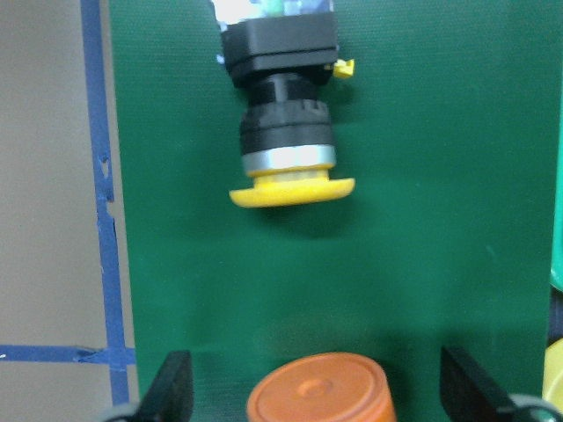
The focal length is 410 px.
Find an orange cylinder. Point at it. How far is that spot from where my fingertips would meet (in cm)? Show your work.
Where the fingertips would meet: at (313, 358), depth ≈ 16.0 cm
Orange cylinder: at (318, 390), depth ≈ 13.3 cm
Ahead = object depth − fingertip depth = 13.3 − 16.0 = -2.7 cm
Right of the fingertips ≈ 0.0 cm
Down from the fingertips ≈ 0.1 cm
Distance = √(ahead² + right² + down²) = √((-2.7)² + 0.0² + 0.1²) = 2.7 cm
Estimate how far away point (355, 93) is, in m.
0.137
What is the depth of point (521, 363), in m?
0.146
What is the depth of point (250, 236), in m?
0.146
